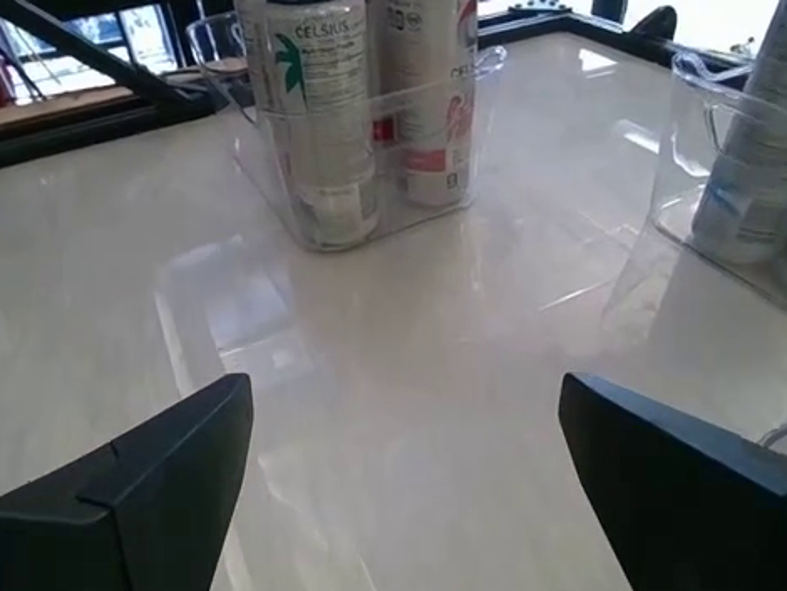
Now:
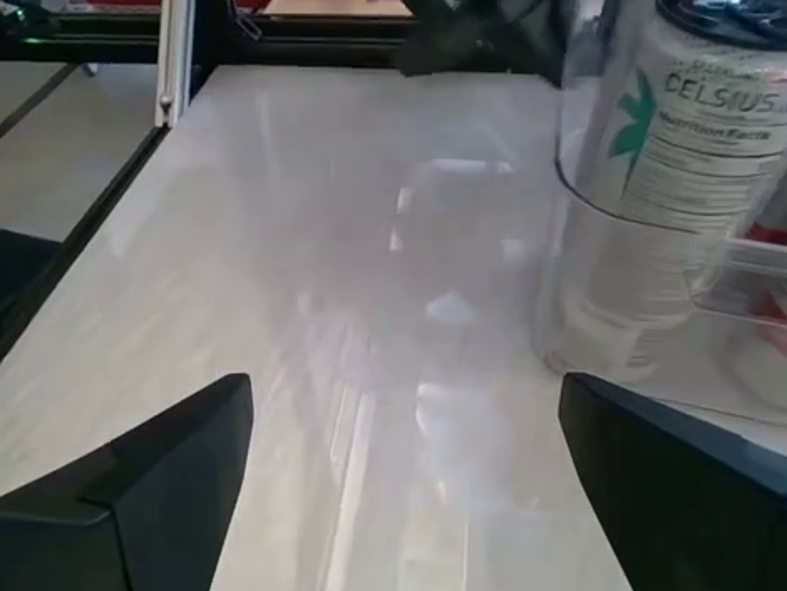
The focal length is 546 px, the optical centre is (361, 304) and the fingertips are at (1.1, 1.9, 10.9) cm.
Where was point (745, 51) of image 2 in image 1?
[317, 3]
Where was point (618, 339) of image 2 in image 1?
[350, 202]
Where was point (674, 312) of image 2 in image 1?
[367, 167]
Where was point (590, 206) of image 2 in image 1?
[290, 115]
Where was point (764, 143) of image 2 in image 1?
[354, 48]
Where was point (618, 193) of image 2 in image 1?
[303, 105]
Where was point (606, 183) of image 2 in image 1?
[295, 102]
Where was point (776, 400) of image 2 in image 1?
[439, 202]
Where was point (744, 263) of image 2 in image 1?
[378, 113]
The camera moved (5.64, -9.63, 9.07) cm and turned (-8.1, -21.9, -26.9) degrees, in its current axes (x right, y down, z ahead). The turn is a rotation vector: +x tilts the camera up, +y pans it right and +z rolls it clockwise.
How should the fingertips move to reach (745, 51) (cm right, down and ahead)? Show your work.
Same point in image 1: (317, 3)
Lens distortion: small
Without the rotation = (317, 3) rotated by (8.1, 21.9, 26.9) degrees = (726, -73)
Shift in y = -73 - 51 = -124 px
Pixels from centre = -73 - 304 = -377 px
Depth = (focal length * move down - pixels from centre * move ahead) / shift = (546 * (-9.63) - (-377) * 9.07) / (-124) = (-5257.98 - (-3419.39)) / (-124) = -1838.59 / (-124) = 14.8 cm
Right of the camera ~ 10.6 cm
Down from the camera ~ -7.0 cm
Offset = (right, down, depth) - fingertips = (10.6, -7.0, 14.8) - (1.1, 1.9, 10.9) = (9.5, -8.9, 3.9) cm
If I closed now, would that point be between the fingertips? no
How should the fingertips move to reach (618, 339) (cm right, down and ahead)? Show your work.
Same point in image 1: (350, 202)
Lens distortion: small
Without the rotation = (350, 202) rotated by (8.1, 21.9, 26.9) degrees = (639, 168)
Shift in y = 168 - 339 = -171 px
Pixels from centre = 168 - 304 = -136 px
Depth = (focal length * move down - pixels from centre * move ahead) / shift = (546 * (-9.63) - (-136) * 9.07) / (-171) = (-5257.98 - (-1233.52)) / (-171) = -4024.46 / (-171) = 23.5 cm
Right of the camera = (x - centre x) * depth / focal length = (618 - 361) * 23.5 / 546 = 11.1 cm
Down from the camera = (y - centre y) * depth / focal length = (339 - 304) * 23.5 / 546 = 1.5 cm
Offset = (right, down, depth) - fingertips = (11.1, 1.5, 23.5) - (1.1, 1.9, 10.9) = (10.0, -0.4, 12.6) cm
If I closed now, would that point be between the fingertips? no
